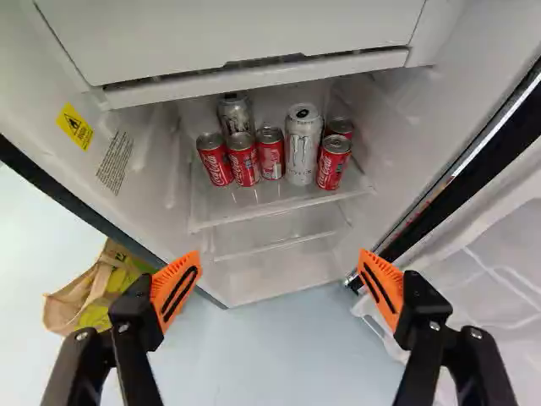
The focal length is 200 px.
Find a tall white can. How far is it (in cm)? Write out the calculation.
Pixel: (302, 145)
Opposite edges: (300, 185), (304, 103)
Span in the image = √((304 − 300)² + (185 − 103)²) = 82 px
Real span ≈ 15.6 cm
Depth = focal length × real span / span in the image = 200 × 15.6 / 82 = 38.0 cm
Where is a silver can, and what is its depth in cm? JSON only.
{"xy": [236, 114], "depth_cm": 37.5}
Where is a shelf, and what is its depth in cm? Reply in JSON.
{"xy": [283, 205], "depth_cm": 41.4}
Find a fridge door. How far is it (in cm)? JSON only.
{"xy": [499, 279], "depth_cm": 22.6}
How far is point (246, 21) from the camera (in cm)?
17.1
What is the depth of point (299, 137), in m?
0.345
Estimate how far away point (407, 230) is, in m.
0.378
